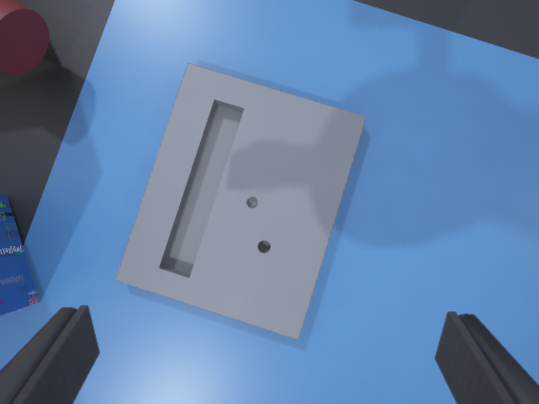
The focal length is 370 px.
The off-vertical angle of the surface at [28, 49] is 0 deg.
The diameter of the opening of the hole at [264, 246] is 0.006m.
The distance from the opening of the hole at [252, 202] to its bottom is 0.003m.
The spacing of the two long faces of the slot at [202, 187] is 0.015m.
